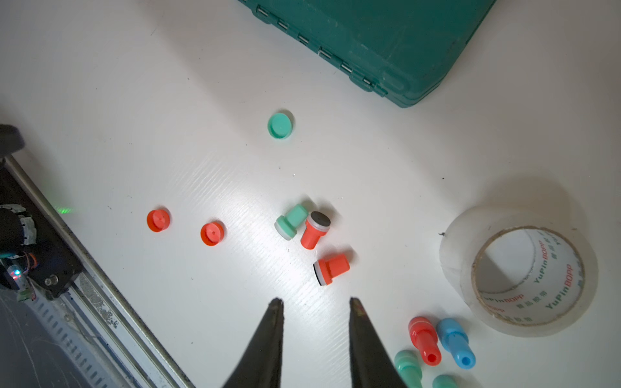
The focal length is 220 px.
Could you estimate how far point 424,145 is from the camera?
8.73 inches

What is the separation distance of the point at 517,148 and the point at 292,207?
0.231 m

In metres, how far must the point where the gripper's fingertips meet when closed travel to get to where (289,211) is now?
0.160

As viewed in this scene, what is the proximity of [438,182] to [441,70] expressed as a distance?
99 millimetres

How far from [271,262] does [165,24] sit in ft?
0.938

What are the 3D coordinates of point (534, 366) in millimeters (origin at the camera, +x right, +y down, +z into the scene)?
(227, 172, 226)

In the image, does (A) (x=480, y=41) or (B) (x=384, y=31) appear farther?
(A) (x=480, y=41)

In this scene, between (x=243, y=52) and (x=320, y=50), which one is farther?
(x=243, y=52)

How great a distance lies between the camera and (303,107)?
236mm

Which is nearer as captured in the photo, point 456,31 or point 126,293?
point 456,31

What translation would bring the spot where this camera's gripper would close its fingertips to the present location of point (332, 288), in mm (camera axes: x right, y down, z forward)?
(19, 55, 154)

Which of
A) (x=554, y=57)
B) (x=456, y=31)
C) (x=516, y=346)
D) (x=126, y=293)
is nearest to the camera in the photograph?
(x=456, y=31)

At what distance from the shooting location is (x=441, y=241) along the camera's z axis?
0.227 metres

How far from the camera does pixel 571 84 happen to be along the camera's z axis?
199 millimetres

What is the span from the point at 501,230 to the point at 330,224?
14.9cm

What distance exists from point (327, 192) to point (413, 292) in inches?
5.41

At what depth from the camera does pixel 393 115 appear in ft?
0.734

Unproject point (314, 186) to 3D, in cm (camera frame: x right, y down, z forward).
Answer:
(-0.1, -0.4, 24.2)

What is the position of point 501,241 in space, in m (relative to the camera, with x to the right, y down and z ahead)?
(0.183, 0.048, 0.214)

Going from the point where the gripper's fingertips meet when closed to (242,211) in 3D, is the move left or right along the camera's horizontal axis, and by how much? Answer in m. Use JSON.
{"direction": "left", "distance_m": 0.087}

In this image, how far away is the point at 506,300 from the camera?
0.206 meters

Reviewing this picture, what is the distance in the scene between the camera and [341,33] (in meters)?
0.173

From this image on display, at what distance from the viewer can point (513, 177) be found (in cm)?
21.2

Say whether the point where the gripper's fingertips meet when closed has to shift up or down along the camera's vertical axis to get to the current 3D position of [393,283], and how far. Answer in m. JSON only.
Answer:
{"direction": "down", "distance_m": 0.045}

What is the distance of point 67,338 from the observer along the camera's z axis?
1.025 ft

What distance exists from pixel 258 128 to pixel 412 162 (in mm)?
169

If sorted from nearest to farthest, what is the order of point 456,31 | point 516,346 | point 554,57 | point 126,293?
point 456,31
point 554,57
point 516,346
point 126,293
